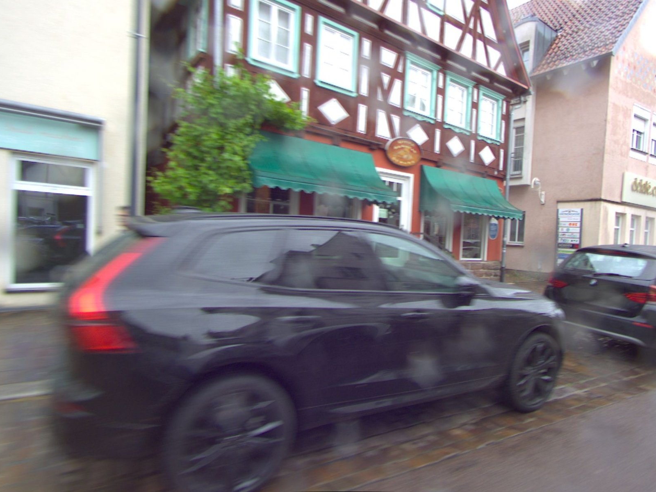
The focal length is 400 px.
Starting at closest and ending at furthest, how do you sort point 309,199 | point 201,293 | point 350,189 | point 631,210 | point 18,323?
point 201,293
point 18,323
point 350,189
point 309,199
point 631,210

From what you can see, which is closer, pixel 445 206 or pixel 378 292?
pixel 378 292

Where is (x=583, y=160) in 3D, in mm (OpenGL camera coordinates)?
(8839, 2825, -13617)

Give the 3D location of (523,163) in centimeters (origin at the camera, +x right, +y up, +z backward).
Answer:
(748, 304, -1515)

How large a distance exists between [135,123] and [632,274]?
630 cm

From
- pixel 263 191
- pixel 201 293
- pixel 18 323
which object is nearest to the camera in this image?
pixel 201 293

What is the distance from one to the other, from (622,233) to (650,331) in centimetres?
1151

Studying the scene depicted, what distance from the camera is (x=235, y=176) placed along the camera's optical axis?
7.04 m

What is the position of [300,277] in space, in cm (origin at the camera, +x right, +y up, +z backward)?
(-18, -19, -261)

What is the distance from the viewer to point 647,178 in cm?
1482

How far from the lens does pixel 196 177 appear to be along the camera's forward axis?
6.78 metres

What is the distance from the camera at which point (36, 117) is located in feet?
21.2

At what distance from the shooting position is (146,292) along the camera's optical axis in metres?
2.10

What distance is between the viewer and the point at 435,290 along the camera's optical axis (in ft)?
10.1

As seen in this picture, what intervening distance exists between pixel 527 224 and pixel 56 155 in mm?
14754

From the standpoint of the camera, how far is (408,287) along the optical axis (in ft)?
9.97

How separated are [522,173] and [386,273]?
14432 millimetres

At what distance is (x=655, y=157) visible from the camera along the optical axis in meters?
15.1

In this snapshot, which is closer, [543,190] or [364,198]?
[364,198]

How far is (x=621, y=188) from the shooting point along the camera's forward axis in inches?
544

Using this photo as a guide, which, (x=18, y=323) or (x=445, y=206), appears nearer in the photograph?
(x=18, y=323)

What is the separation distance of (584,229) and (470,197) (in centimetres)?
578

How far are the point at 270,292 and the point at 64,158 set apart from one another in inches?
234
